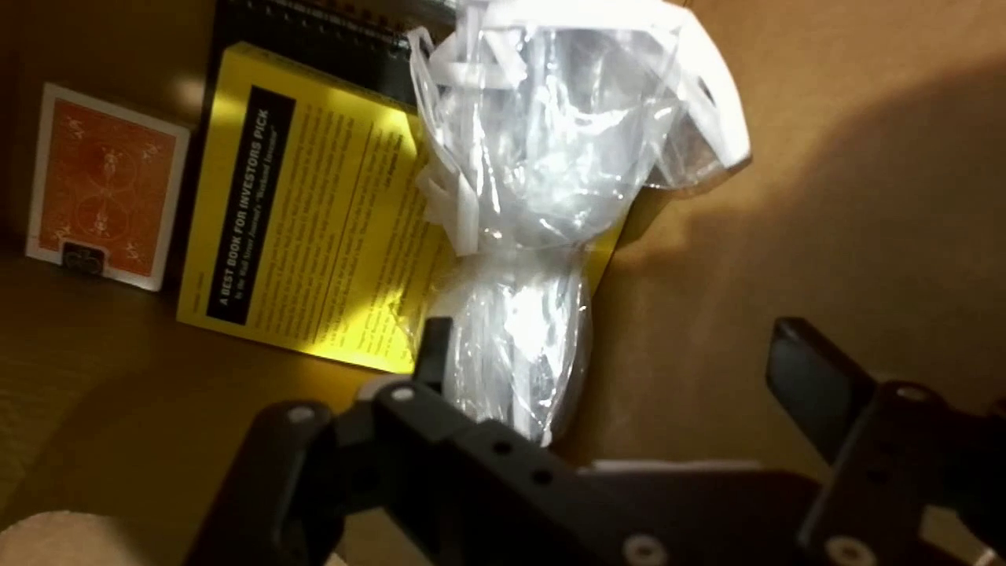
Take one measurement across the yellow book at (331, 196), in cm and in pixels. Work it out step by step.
Real size ≈ 14.4 cm
Edges: (297, 351), (355, 87)
Size in pixels = √((355 − 297)² + (351 − 87)²) = 270 px
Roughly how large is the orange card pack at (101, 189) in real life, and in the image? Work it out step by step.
Real size ≈ 9.0 cm
Edges: (86, 272), (118, 105)
Size in pixels = √((118 − 86)² + (272 − 105)²) = 170 px
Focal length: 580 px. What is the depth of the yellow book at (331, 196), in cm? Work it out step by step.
Distance from the camera = focal length × real size ÷ size in pixels = 580 × 14.4 ÷ 270 = 30.9 cm
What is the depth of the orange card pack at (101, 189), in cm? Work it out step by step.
Distance from the camera = focal length × real size ÷ size in pixels = 580 × 9.0 ÷ 170 = 30.7 cm
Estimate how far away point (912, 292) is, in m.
0.151
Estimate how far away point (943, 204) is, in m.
0.150
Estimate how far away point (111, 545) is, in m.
0.177
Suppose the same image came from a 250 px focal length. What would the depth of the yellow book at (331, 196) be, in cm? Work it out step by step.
Distance from the camera = focal length × real size ÷ size in pixels = 250 × 14.4 ÷ 270 = 13.3 cm
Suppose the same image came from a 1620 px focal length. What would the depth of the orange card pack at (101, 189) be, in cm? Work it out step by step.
Distance from the camera = focal length × real size ÷ size in pixels = 1620 × 9.0 ÷ 170 = 85.8 cm
